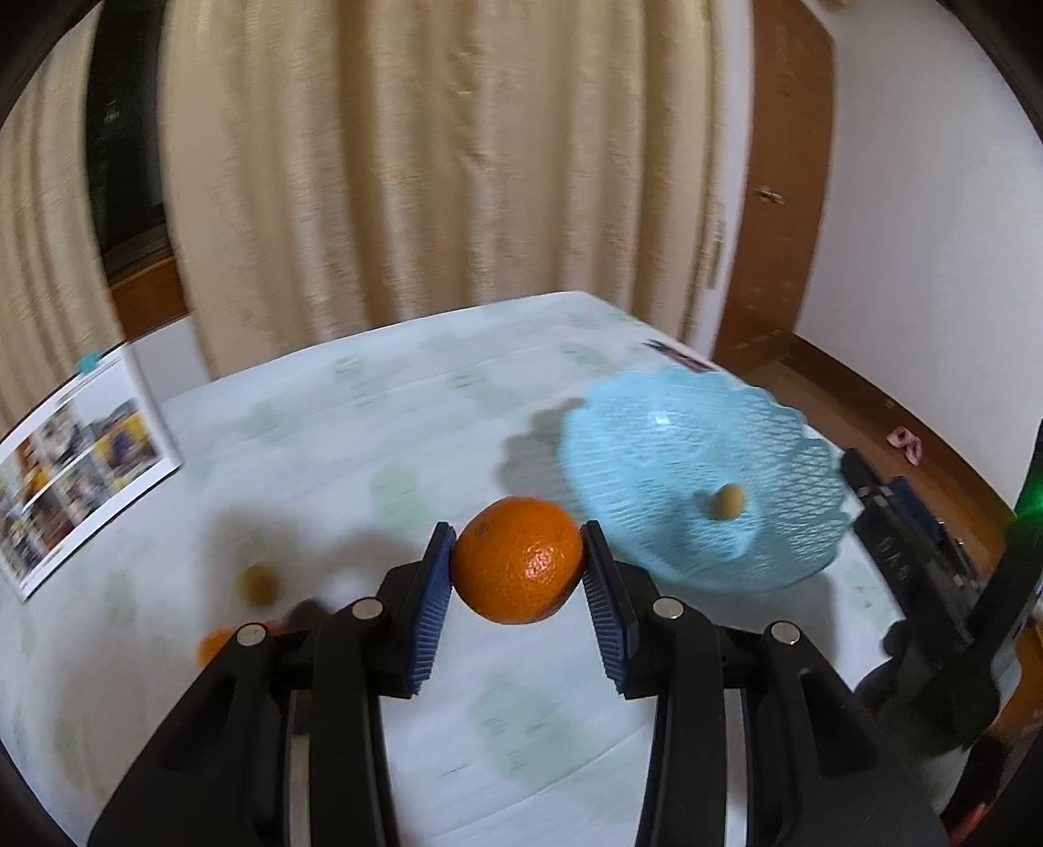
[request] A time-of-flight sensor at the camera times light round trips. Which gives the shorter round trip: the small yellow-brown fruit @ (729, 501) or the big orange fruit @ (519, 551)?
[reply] The big orange fruit
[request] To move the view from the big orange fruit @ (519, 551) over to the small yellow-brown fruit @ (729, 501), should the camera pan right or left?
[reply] Right
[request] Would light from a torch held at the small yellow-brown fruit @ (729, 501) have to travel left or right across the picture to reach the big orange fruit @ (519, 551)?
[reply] Left
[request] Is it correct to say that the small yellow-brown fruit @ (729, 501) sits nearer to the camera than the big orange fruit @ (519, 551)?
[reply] No
